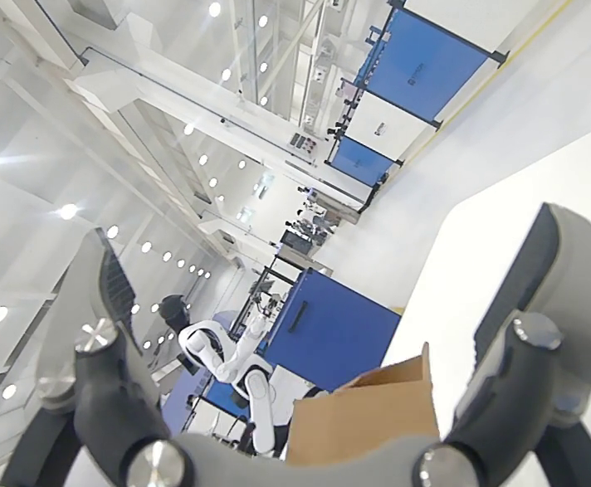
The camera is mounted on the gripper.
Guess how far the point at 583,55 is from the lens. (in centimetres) 213.8 cm
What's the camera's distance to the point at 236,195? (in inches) 237.4 in
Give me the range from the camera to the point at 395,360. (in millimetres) 767 mm
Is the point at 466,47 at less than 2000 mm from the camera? No
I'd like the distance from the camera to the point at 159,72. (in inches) 166.7 in
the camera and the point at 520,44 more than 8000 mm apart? No
